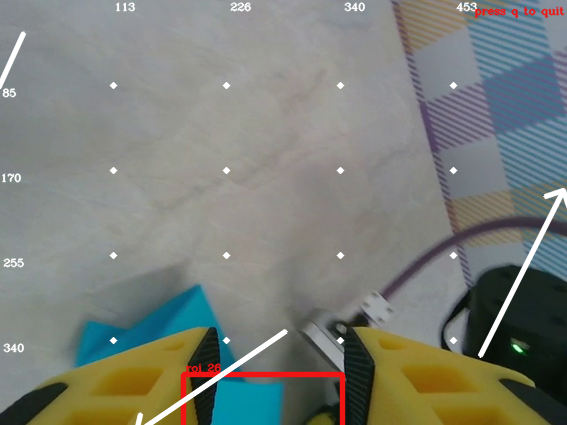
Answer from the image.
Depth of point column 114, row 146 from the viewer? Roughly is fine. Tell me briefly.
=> It's about 197 mm away.
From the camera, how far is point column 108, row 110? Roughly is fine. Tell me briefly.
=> It's 198 mm away.
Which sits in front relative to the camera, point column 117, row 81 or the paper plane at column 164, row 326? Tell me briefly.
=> Going with the paper plane at column 164, row 326.
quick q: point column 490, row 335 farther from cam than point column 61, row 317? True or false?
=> True
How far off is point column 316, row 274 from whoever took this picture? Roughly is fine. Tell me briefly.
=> Its depth is about 301 mm.
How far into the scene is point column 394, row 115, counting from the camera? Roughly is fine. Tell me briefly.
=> 468 mm.
